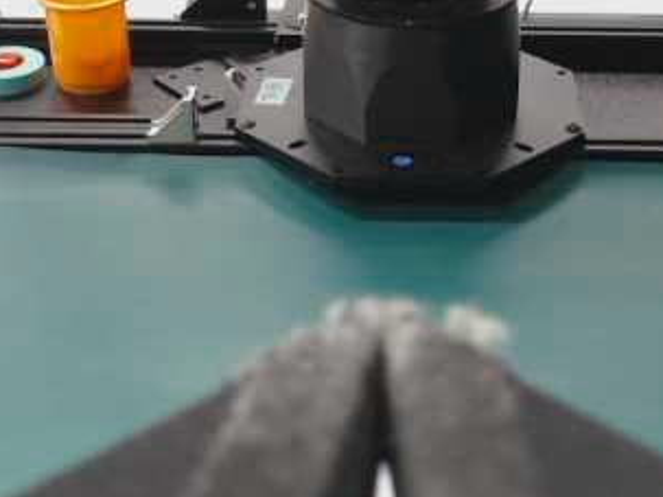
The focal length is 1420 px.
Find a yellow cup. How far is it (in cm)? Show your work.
Pixel: (86, 7)
Edges: (49, 35), (128, 35)
Apparent size = 128 - 49 = 79 px
True size ≈ 4.9 cm
Depth = focal length × true size / apparent size = 1420 × 4.9 / 79 = 88.1 cm
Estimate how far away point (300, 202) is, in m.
0.789
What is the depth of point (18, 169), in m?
0.813
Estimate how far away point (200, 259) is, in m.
0.733
